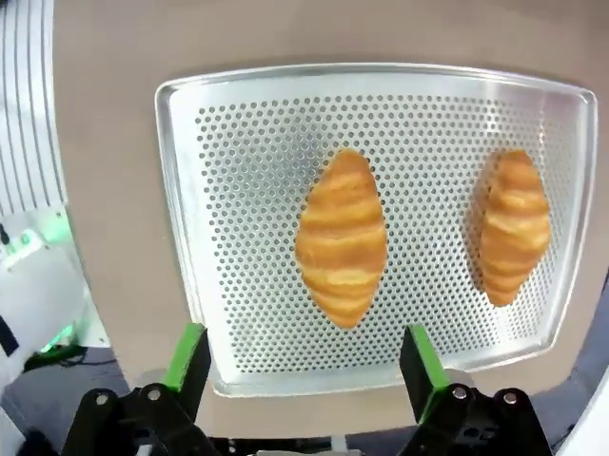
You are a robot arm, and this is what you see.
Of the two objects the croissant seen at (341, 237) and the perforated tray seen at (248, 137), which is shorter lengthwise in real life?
The croissant

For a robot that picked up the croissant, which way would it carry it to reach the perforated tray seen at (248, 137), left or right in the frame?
Left

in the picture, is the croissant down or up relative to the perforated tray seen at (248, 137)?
Down

